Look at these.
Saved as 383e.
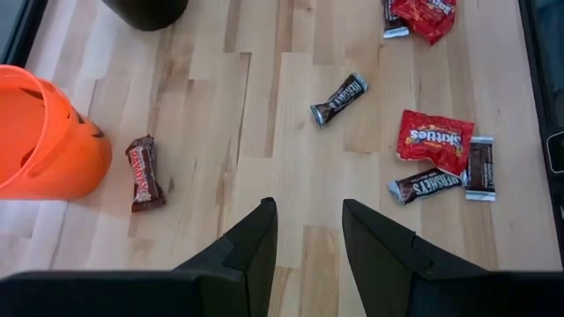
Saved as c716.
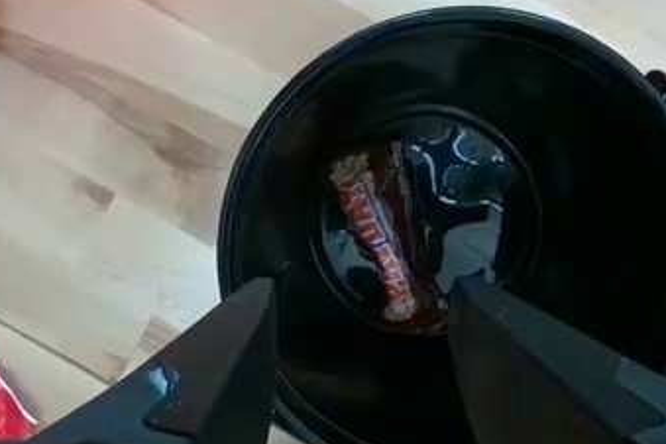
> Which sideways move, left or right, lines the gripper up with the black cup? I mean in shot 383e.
left
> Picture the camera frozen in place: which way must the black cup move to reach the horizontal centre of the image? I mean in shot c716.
left
